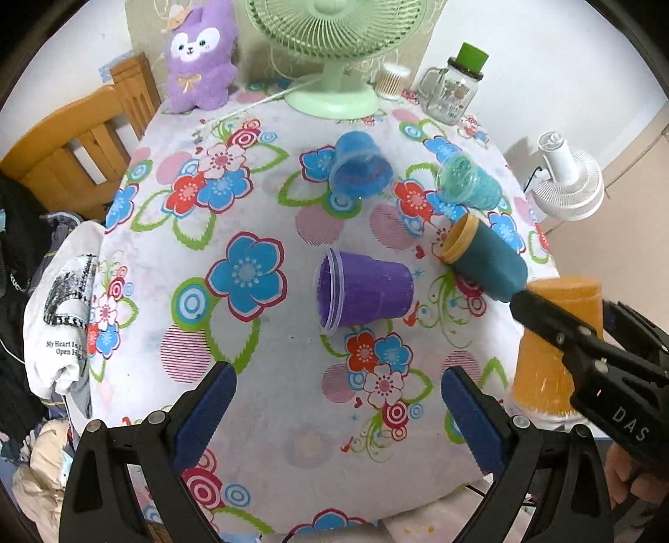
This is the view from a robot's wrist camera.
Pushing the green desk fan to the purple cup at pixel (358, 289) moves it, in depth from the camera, closer
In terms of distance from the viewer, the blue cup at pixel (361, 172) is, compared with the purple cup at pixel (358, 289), farther.
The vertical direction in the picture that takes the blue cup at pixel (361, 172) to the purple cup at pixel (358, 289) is down.
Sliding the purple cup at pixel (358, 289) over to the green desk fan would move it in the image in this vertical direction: up.
